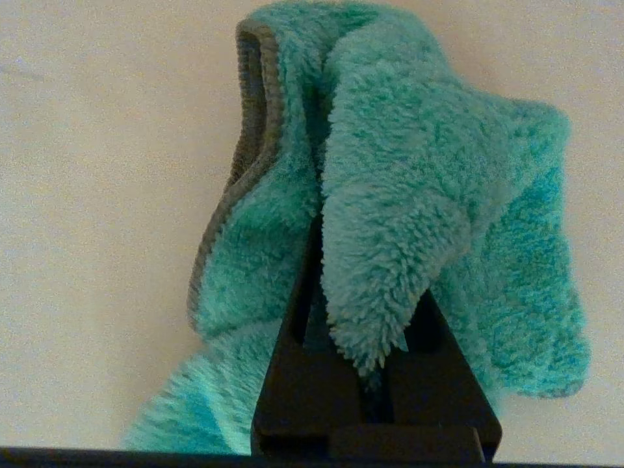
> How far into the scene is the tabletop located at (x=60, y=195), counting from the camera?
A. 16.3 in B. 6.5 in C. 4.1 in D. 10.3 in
B.
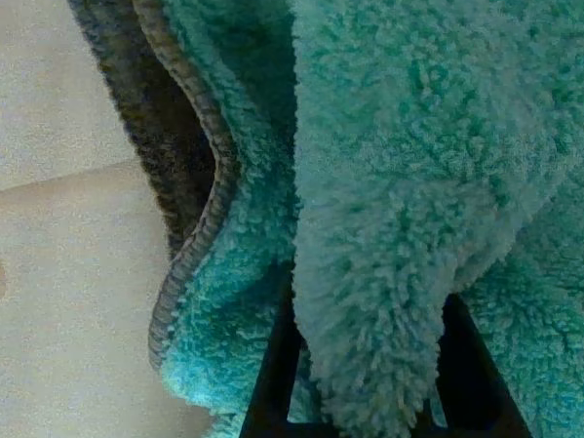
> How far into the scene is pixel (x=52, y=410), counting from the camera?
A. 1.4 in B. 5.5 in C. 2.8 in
B.
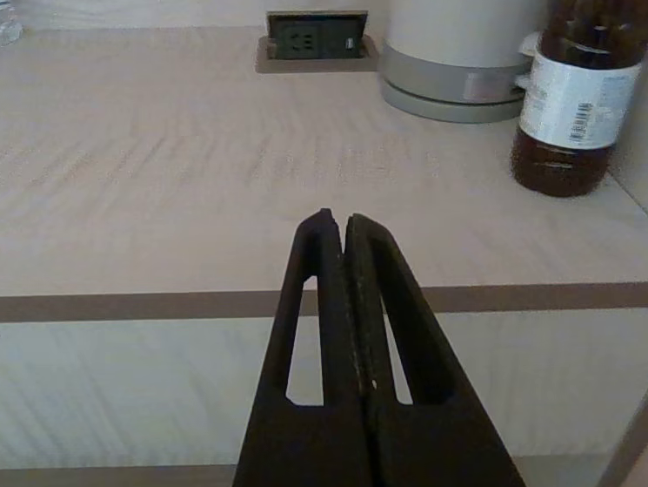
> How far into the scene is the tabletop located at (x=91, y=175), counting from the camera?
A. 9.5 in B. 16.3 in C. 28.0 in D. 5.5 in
B.
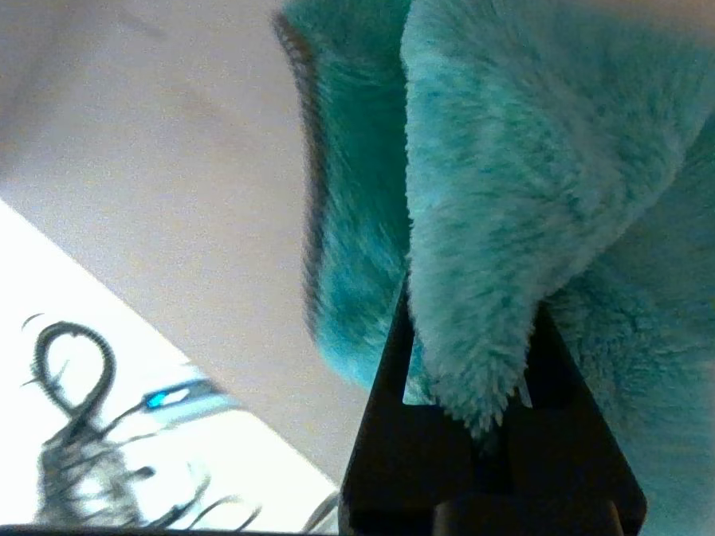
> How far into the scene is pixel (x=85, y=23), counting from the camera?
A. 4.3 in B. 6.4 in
B.
